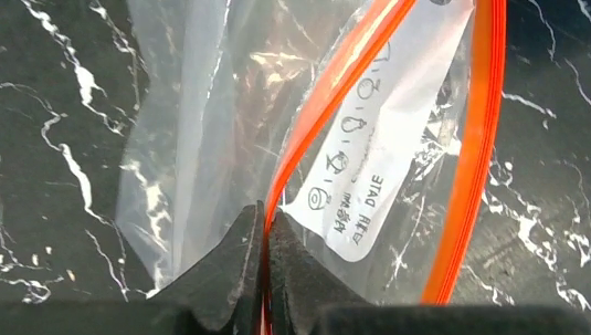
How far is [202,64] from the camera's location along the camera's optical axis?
0.331m

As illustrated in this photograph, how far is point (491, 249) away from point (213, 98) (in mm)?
207

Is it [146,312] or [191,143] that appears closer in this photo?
[146,312]

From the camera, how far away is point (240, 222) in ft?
0.426

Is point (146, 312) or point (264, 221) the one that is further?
point (264, 221)

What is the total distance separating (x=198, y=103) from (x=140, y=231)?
0.096m

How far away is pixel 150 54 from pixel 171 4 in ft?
0.126

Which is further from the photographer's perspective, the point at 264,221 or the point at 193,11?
the point at 193,11

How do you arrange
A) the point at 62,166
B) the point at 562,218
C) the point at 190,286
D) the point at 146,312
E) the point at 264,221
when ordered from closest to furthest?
the point at 146,312 → the point at 190,286 → the point at 264,221 → the point at 562,218 → the point at 62,166

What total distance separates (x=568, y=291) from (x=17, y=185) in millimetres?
368

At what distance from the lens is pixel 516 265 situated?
301 mm

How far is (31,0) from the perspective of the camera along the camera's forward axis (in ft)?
1.107

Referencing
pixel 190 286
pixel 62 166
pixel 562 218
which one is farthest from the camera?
pixel 62 166

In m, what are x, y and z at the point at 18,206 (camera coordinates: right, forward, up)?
(-0.194, 0.323, -0.027)

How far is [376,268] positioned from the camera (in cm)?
30.5

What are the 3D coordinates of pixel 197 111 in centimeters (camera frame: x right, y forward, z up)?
(-6.9, 32.9, 3.9)

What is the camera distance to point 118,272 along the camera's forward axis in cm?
31.5

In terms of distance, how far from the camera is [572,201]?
30.2 cm

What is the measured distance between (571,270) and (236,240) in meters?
0.263

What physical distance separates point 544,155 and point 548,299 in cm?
8.8

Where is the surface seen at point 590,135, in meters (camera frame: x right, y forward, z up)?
(0.184, 0.305, 0.020)

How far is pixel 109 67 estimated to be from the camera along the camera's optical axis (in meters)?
0.329

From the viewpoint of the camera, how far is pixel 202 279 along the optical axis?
90mm
